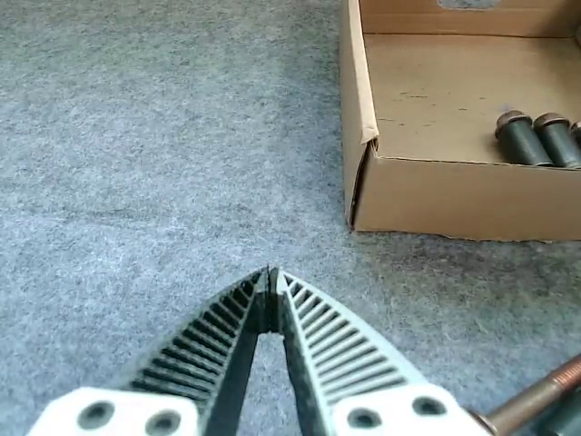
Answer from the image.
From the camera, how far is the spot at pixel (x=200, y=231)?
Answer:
21.2 centimeters
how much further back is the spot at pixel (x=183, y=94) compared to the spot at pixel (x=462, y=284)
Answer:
8.1 centimeters
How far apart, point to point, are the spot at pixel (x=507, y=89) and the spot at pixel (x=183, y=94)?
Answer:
21.5 centimeters
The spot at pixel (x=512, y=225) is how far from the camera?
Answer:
19.3 centimeters
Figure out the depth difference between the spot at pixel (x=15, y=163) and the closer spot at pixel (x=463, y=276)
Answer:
4.6 centimeters
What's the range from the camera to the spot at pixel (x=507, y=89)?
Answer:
27.1 centimeters
